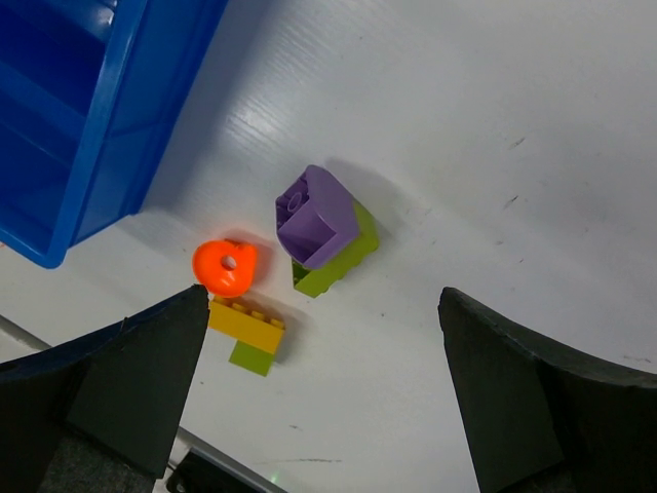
Which vertical rule-of-thirds line is the round orange lego @ (222, 264) nearer to: left or right?
left
If this image loads line by line from the bottom up, which of the purple lego @ (315, 216) or the lime-green brick @ (247, 356) appears on screen first?
the lime-green brick
Which way must the camera pan, left or right, for the round orange lego @ (222, 264) to arrive at the middle of the frame?
left
Which of left or right would make the claim 'the lime-green brick @ (247, 356) isn't on the gripper's ___' a lie, judging by the camera view?
left
